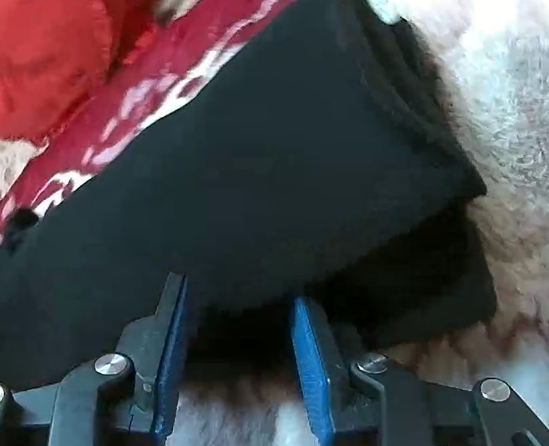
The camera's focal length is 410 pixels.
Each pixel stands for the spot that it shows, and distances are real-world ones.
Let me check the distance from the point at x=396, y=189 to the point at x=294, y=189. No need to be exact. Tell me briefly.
About 3 cm, straight-line.
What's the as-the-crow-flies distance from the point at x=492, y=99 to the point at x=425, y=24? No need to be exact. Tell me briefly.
Roughly 4 cm in a straight line.
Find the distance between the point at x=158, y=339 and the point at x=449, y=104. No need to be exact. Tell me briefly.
Estimated: 11 cm.
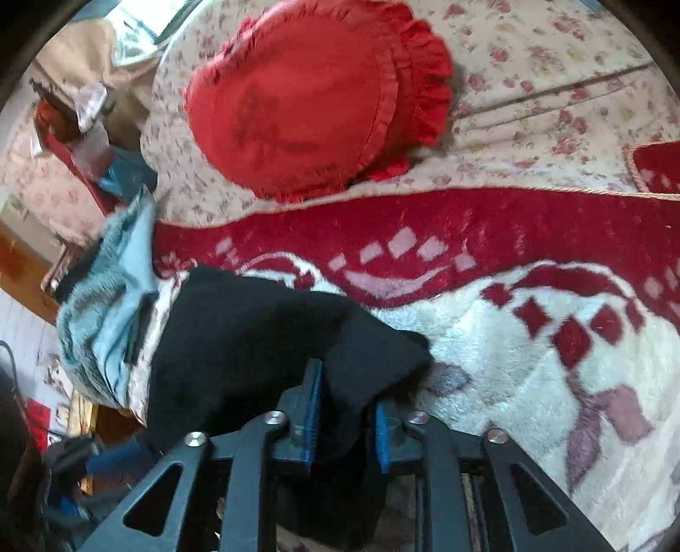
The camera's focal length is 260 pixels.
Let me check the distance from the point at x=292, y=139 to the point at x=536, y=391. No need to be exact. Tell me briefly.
About 36 cm, straight-line.
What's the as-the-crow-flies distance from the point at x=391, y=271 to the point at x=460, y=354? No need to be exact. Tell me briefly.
Roughly 9 cm in a straight line.
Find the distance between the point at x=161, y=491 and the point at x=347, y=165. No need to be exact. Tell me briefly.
Estimated: 36 cm.
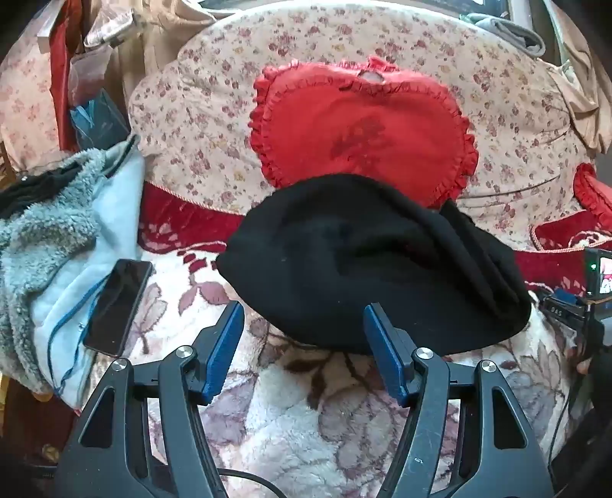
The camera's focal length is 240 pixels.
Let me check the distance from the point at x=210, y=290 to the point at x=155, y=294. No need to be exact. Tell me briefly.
About 9 cm, straight-line.
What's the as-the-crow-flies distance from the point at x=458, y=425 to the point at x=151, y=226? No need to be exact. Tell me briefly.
Roughly 54 cm in a straight line.
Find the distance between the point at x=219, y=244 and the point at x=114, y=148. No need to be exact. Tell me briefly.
Estimated: 42 cm.
